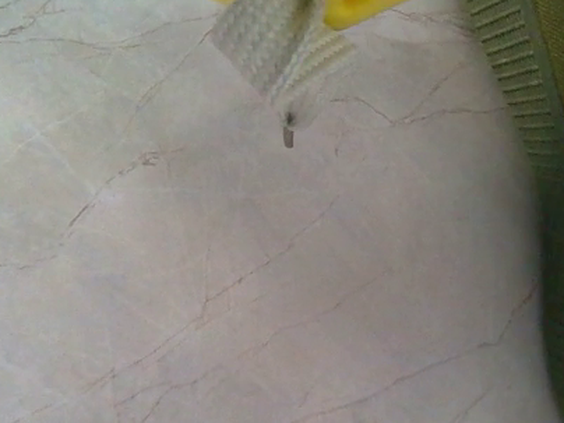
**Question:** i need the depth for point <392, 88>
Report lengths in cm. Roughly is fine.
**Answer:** 17

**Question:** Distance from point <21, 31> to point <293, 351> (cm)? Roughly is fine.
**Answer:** 11

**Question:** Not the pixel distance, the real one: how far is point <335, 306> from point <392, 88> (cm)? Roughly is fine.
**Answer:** 7

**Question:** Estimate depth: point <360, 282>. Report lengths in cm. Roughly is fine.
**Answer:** 17

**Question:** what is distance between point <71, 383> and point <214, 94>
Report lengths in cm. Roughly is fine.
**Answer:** 8

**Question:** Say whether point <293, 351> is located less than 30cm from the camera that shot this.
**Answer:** yep

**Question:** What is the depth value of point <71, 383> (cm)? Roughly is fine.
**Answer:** 13

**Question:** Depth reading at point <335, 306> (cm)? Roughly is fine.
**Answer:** 16

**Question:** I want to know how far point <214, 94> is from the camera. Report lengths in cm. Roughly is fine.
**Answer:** 15

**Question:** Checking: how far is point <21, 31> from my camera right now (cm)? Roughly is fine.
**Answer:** 13

